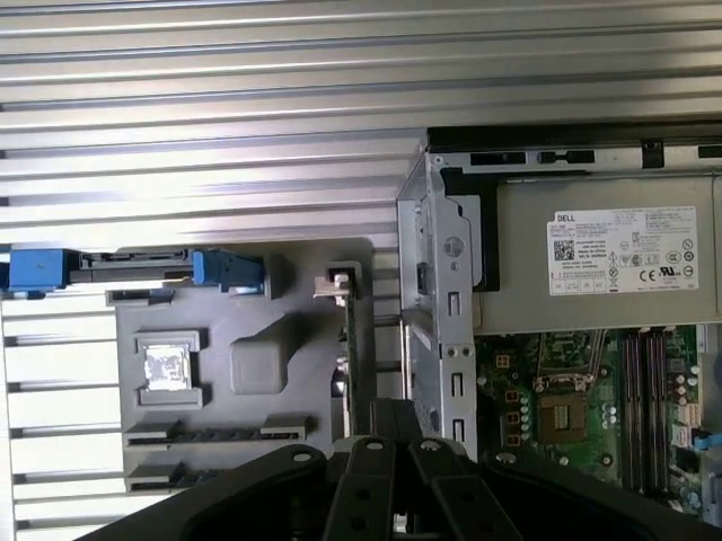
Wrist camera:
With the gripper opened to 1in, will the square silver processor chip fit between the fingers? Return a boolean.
false
